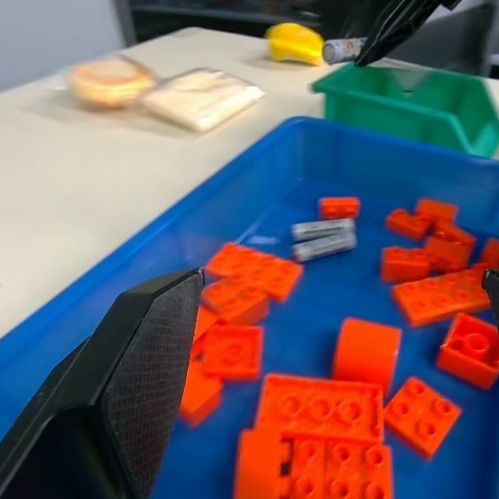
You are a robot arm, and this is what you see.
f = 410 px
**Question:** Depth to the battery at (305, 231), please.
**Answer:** 305 millimeters

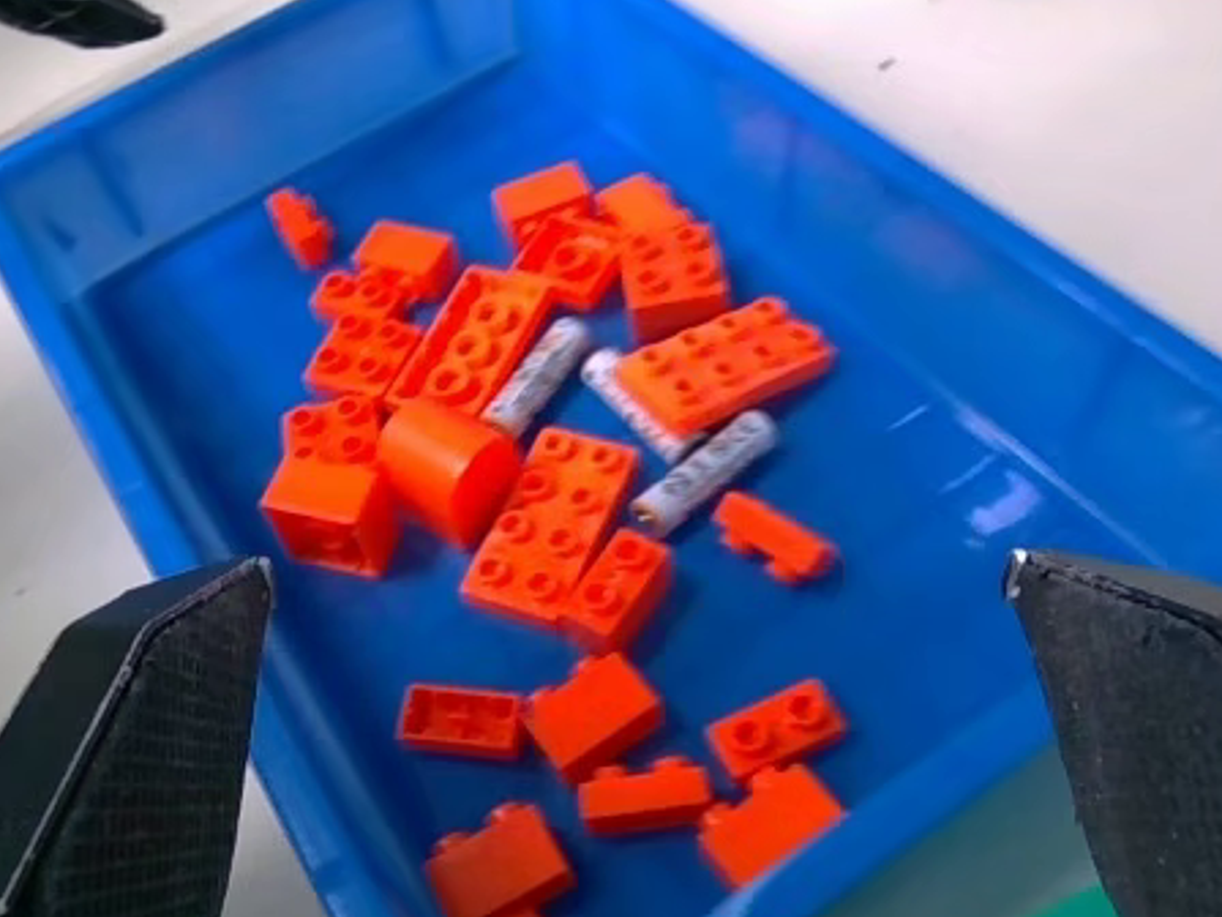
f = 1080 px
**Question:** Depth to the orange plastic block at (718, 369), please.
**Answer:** 319 millimeters

